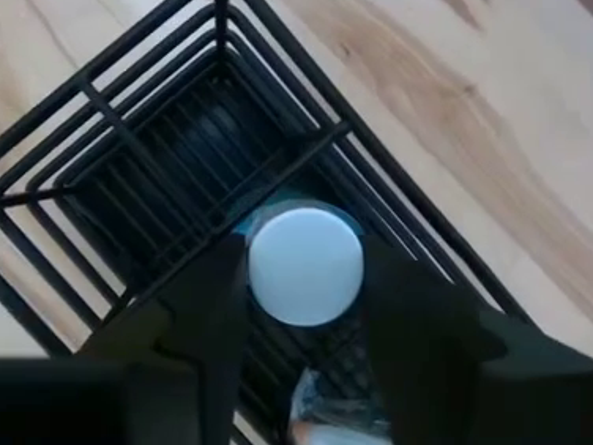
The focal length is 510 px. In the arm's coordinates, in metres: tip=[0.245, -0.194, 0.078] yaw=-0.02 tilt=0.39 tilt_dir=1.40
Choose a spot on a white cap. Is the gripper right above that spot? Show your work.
White cap: at (306, 269)
Where the gripper would land: (301, 254)
Gap right in the image ≈ -0.002 m
Gap up in the image ≈ -0.001 m
Image right, in the arm's axes = (cos(yaw), sin(yaw)) = (cos(-0.02), sin(-0.02)) = (1.000, -0.020)
Image up, in the arm's axes = (-sin(yaw), cos(yaw)) = (0.020, 1.000)
Move = gap right * image right + gap up * image up = -0.002 * (1.000, -0.020) + (-0.001) * (0.020, 1.000) = (-0.002, -0.001) m
Goal = tip + move = (0.245, -0.194) + (-0.002, -0.001) = (0.243, -0.195) m
Length of the move = sqrt((-0.002)^2 + (-0.001)^2) = 0.002 m
Lined up (within 0.02 m)? 0.002 < 0.02, so yes
